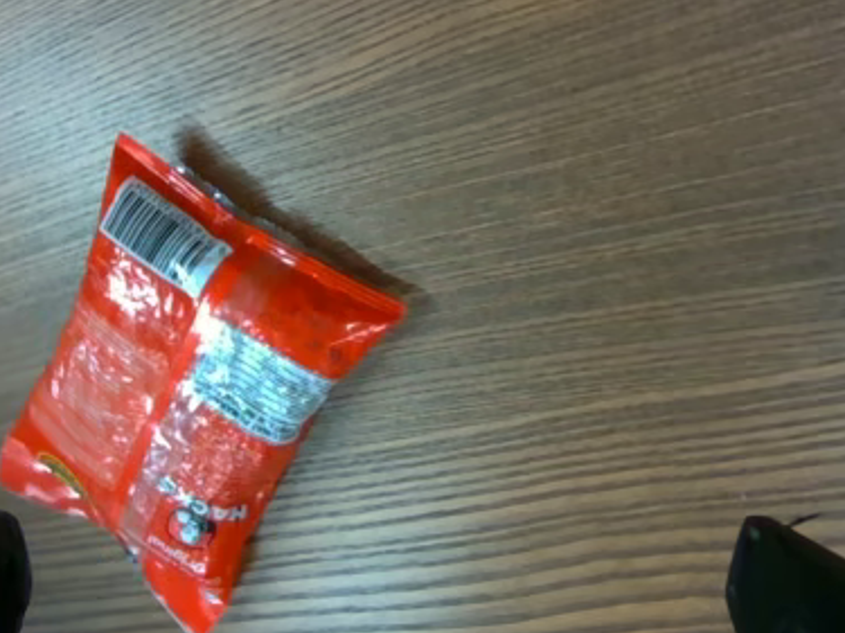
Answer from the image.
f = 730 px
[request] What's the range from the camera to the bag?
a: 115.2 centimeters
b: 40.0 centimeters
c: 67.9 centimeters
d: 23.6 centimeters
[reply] d
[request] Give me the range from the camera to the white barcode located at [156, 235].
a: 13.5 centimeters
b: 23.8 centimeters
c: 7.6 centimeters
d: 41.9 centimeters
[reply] b
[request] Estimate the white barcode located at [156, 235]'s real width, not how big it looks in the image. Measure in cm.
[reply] 2.0 centimeters
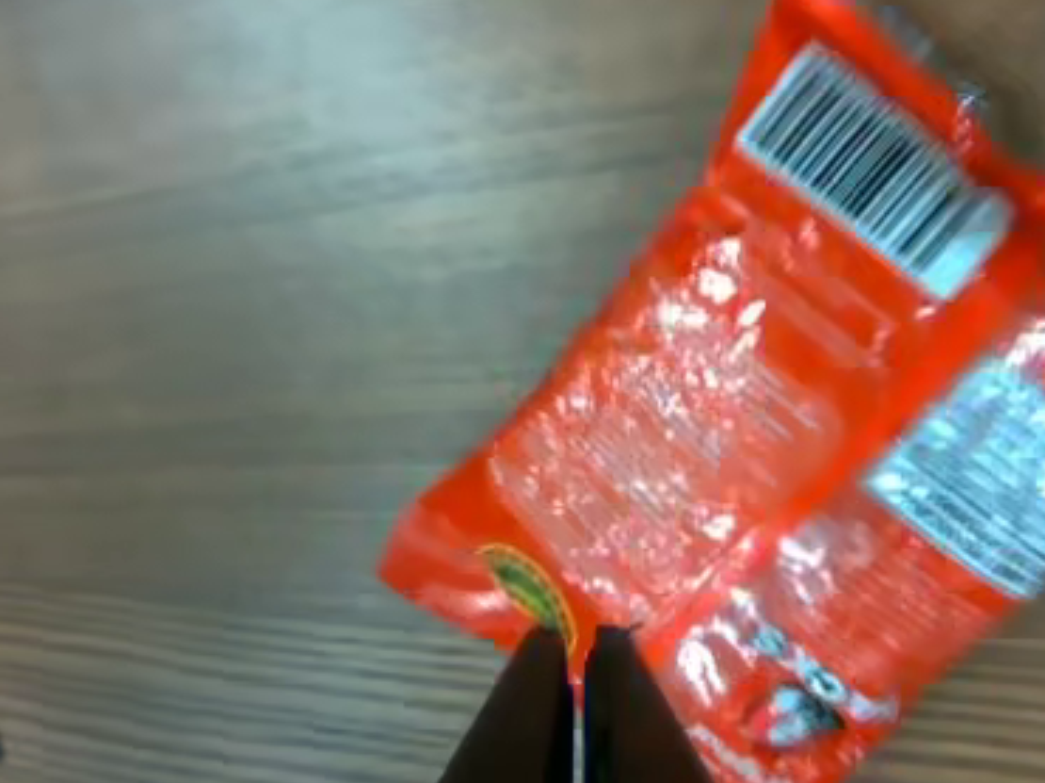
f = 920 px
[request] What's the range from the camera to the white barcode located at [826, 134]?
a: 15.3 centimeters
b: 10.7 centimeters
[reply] a
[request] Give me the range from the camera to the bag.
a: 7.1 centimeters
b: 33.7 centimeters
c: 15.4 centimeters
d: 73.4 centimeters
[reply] c
